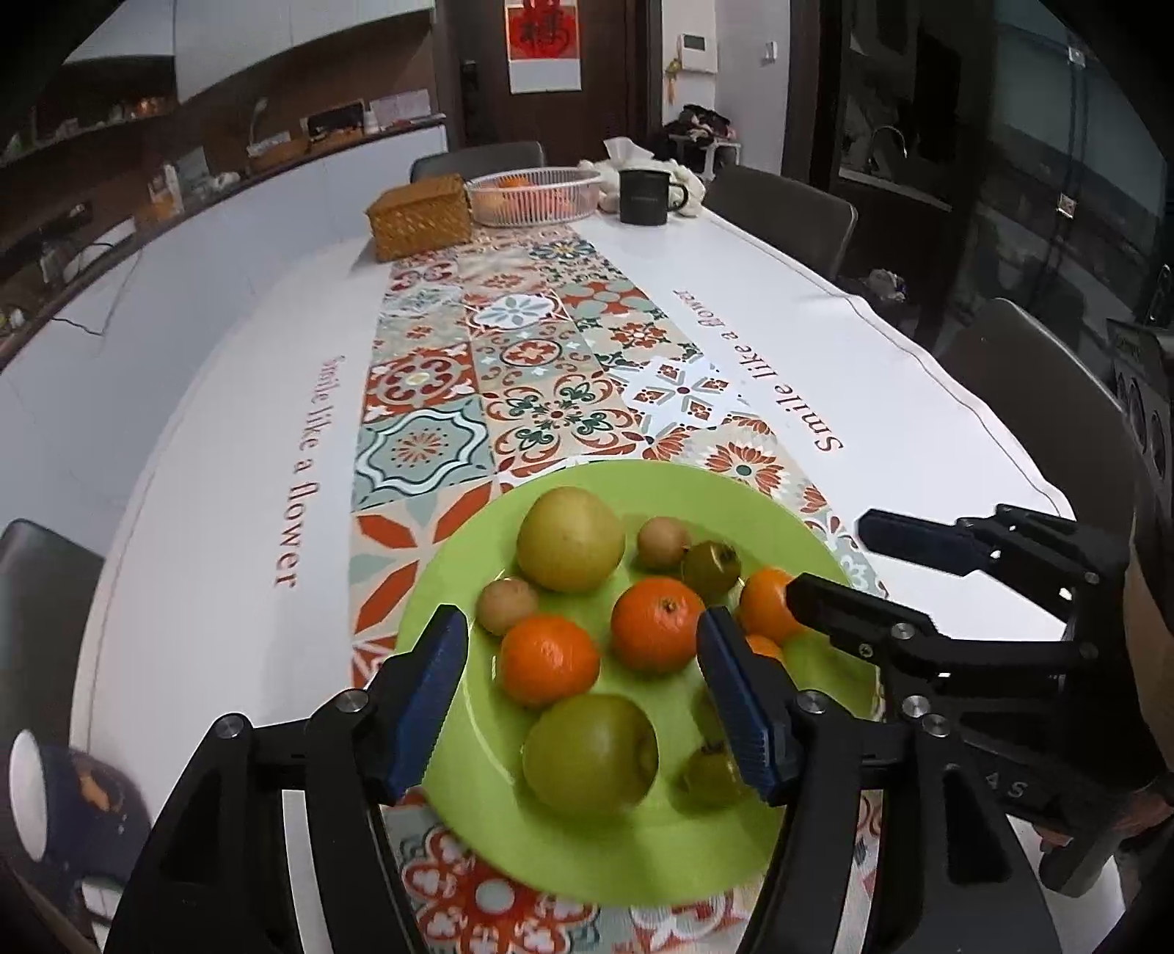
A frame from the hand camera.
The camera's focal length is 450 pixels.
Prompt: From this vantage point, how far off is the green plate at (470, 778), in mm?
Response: 149 mm.

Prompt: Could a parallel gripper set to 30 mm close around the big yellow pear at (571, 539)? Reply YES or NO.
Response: NO.

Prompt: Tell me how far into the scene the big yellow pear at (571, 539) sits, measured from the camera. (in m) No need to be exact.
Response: 0.19 m.

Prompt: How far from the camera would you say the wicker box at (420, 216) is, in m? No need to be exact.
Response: 0.56 m.

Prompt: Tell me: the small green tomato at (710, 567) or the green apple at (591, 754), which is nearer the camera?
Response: The green apple.

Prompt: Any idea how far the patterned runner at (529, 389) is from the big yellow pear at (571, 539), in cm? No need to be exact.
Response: 18 cm.

